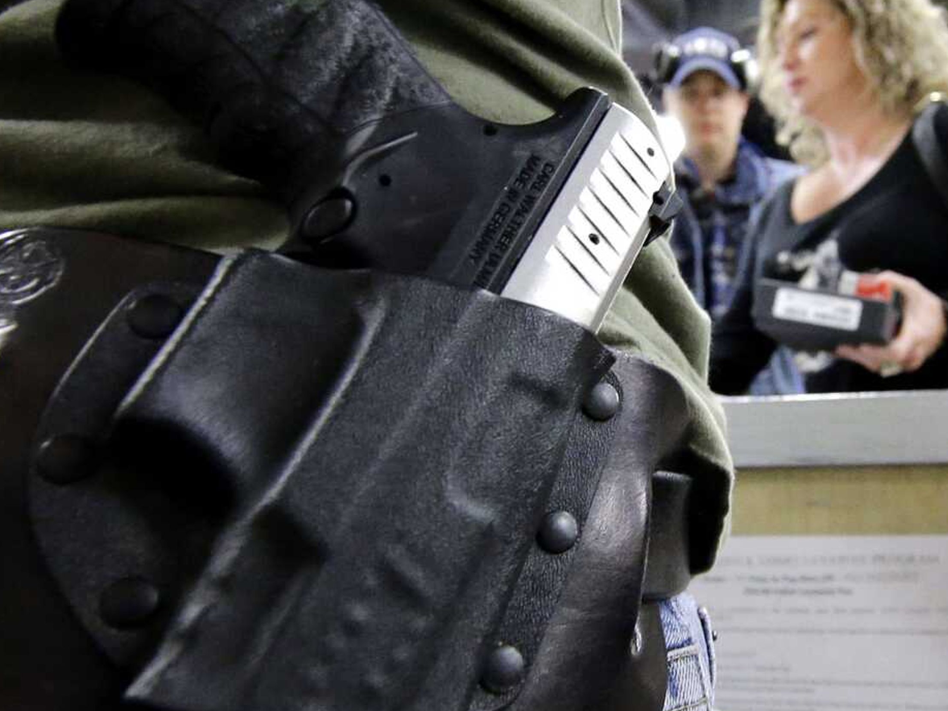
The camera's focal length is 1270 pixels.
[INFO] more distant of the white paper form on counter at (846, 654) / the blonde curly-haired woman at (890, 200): The blonde curly-haired woman
